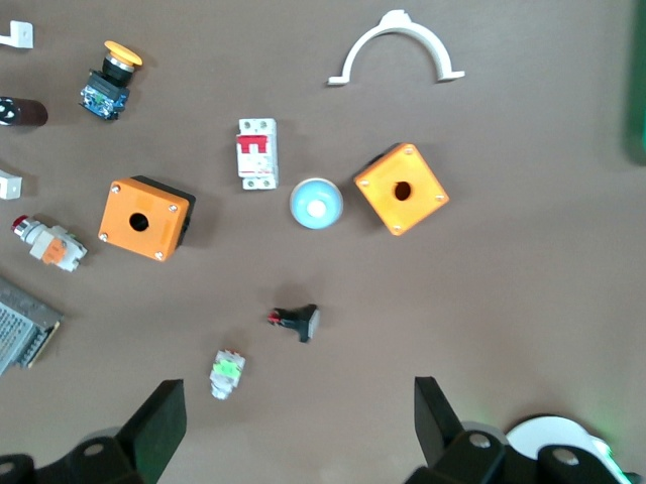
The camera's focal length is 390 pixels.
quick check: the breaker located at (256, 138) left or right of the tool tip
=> left
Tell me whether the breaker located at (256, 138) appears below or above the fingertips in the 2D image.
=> above
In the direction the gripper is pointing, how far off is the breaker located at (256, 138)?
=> roughly 26 cm
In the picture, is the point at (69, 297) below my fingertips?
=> no
